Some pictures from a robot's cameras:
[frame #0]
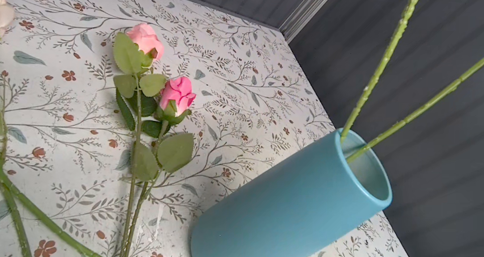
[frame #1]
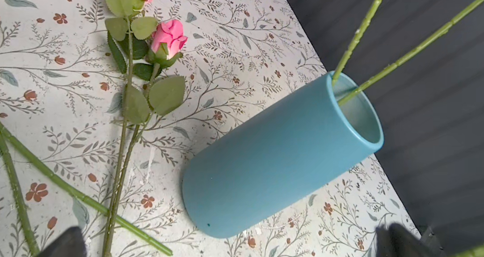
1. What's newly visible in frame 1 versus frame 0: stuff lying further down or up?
Down
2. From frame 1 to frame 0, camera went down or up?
Up
